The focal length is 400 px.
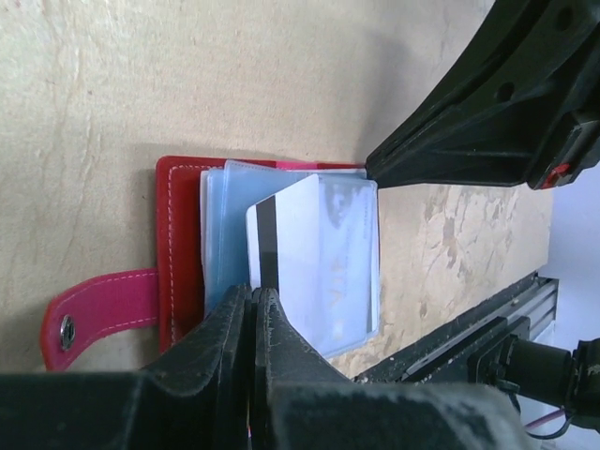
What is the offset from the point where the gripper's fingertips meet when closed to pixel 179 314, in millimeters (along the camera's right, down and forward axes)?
(-30, 9, 7)

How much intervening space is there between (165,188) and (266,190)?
3.8cm

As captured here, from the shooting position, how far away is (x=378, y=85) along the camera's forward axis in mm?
258

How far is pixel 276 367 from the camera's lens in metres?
0.075

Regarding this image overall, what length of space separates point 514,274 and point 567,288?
0.246m

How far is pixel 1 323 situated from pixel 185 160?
0.082 meters

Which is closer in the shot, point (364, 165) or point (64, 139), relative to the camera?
point (64, 139)

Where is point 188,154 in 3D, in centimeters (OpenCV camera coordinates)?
(-4.5, -2.8, 16.0)

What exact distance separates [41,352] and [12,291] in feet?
0.069

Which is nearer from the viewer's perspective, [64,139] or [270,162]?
[64,139]

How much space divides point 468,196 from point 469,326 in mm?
138

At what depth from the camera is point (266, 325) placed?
10.0cm

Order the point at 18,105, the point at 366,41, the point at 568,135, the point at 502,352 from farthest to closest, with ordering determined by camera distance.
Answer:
the point at 502,352, the point at 366,41, the point at 568,135, the point at 18,105

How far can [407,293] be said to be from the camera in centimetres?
31.3

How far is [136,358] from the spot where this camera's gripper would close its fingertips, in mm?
53

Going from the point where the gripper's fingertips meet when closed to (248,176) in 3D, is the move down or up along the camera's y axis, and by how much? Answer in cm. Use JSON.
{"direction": "up", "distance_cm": 4.4}

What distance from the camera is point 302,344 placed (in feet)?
0.293

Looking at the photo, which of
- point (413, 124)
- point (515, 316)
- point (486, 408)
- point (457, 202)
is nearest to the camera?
point (486, 408)

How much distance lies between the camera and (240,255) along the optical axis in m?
0.150

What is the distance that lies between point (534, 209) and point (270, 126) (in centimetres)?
51.9

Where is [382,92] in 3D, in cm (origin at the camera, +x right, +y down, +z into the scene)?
(5.3, -8.6, 26.4)

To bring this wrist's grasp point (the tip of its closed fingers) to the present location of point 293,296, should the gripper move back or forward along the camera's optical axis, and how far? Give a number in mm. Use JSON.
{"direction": "forward", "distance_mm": 25}

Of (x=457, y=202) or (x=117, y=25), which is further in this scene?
(x=457, y=202)

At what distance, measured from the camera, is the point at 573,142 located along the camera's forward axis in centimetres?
18.9

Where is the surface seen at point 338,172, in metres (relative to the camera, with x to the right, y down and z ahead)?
(0.020, -0.028, 0.217)

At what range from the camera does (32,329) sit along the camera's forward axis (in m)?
0.122

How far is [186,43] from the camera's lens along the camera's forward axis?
15.5cm
